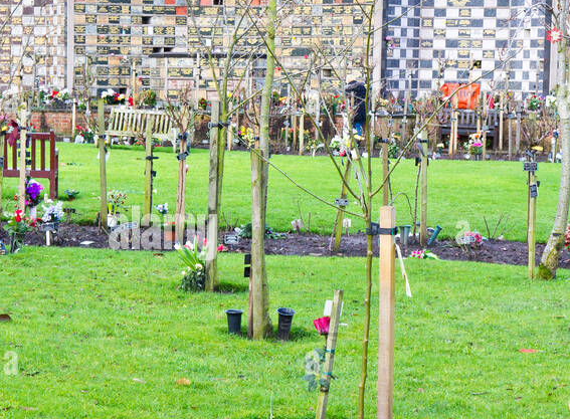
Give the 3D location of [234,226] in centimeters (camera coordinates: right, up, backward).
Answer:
(-64, -22, -1366)

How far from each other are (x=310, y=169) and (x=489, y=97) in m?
7.86

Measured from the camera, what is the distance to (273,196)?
1646 cm

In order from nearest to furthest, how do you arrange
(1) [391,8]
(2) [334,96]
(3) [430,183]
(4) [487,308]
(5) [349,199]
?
1. (4) [487,308]
2. (5) [349,199]
3. (3) [430,183]
4. (2) [334,96]
5. (1) [391,8]

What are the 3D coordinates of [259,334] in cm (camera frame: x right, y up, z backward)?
(-18, -91, -785)

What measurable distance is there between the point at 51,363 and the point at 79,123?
1986 cm

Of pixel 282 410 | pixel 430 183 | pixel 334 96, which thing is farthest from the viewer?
pixel 334 96

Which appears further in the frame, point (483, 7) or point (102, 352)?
point (483, 7)

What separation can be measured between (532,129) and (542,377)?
1886cm

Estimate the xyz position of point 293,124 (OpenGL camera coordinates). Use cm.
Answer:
(17, 202, -2603)

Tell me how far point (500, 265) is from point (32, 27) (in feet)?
68.6

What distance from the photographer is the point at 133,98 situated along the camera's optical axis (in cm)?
2733

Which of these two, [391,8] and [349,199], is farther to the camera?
[391,8]

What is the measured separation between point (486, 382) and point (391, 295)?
72.5 inches

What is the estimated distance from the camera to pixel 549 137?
25.3m

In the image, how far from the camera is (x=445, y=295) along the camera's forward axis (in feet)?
32.5

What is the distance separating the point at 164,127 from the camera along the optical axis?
2418 cm

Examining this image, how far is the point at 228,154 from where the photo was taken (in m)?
23.2

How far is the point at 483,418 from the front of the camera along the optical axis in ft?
20.2

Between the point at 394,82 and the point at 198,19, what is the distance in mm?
5749

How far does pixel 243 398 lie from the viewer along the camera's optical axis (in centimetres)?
635

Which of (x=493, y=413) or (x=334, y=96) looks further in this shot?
(x=334, y=96)

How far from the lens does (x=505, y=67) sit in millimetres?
27646
